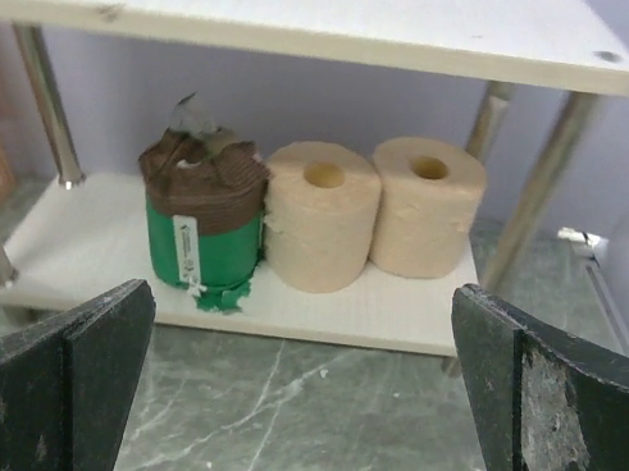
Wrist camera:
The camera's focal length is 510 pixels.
deeper object, the point at (x=77, y=97) vs the point at (x=67, y=222) ... the point at (x=77, y=97)
depth of the point at (x=222, y=246) ... 458 millimeters
depth of the green-brown roll at (x=201, y=225) ... 436 millimeters
the point at (x=256, y=470) depth from viewpoint ... 443 millimeters
